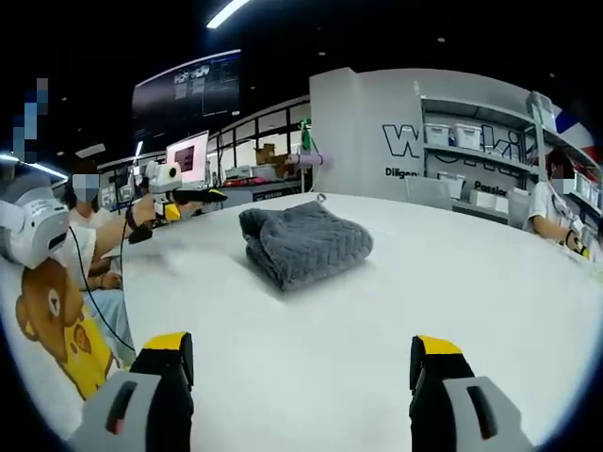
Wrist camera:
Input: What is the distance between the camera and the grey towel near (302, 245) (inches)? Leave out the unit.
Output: 11.0
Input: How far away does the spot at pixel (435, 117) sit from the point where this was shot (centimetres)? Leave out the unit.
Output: 172.7
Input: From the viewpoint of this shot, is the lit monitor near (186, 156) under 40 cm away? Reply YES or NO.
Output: NO.
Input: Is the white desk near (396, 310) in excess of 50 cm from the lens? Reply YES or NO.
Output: NO.
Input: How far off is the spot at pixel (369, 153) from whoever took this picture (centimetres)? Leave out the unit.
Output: 249.6
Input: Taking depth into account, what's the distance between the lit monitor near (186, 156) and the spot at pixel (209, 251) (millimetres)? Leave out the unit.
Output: 619
